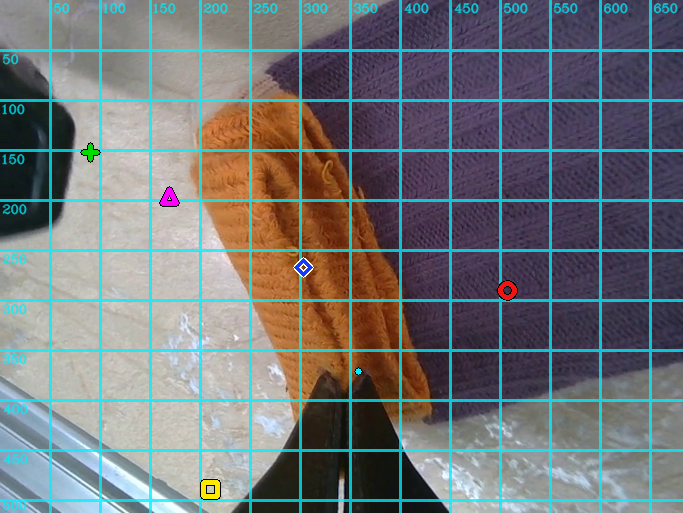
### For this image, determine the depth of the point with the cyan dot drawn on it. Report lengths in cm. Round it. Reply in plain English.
It's about 8 centimeters away.

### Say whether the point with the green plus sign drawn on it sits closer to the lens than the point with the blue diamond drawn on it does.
No.

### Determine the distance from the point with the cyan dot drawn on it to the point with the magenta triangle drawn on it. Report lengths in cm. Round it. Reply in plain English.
Straight line: 8 centimeters.

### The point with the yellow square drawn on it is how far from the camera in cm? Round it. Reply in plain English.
Estimated at 14 centimeters.

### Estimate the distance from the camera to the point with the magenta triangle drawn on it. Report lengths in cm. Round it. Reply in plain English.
The depth is 12 centimeters.

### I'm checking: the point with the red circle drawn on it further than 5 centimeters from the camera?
Yes.

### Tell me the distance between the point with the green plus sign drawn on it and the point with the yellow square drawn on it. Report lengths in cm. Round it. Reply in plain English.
About 12 centimeters.

